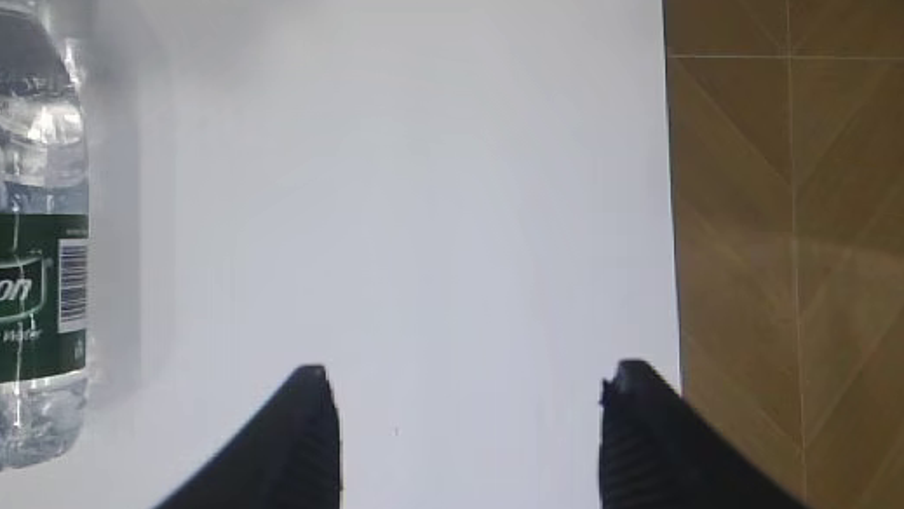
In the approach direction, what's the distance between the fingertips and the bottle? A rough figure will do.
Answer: 16 cm
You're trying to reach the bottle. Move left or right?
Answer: Left
